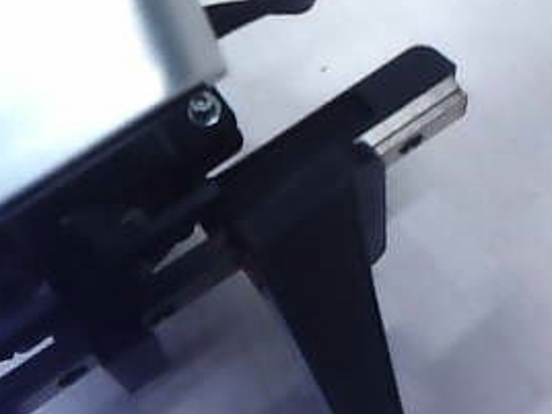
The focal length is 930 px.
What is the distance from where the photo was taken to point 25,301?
166 millimetres

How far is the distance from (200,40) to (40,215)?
0.074 m

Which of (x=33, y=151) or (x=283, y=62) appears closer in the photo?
(x=33, y=151)

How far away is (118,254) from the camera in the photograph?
0.171 metres

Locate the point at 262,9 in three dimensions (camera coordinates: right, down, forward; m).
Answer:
(-0.004, -0.060, 0.282)

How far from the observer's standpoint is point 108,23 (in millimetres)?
93

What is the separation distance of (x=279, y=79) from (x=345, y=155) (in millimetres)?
105

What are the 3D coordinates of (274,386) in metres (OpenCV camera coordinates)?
(0.000, 0.043, 0.228)

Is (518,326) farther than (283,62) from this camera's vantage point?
No

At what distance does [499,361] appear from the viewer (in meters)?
0.214

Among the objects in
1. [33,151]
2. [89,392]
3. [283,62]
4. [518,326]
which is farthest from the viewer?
[283,62]

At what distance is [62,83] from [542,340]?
0.151 m

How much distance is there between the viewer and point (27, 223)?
161 mm

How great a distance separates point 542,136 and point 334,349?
104 mm

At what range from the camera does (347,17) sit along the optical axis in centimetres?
27.3

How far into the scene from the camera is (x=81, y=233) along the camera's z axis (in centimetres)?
16.6

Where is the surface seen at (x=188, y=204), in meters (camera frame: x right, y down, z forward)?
(-0.016, 0.000, 0.172)

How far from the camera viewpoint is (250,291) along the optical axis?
24.1 cm

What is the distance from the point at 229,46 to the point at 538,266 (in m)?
0.116

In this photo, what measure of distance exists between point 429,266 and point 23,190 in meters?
0.151

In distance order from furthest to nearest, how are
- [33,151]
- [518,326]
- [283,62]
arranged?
[283,62], [518,326], [33,151]

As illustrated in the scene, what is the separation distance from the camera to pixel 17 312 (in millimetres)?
167
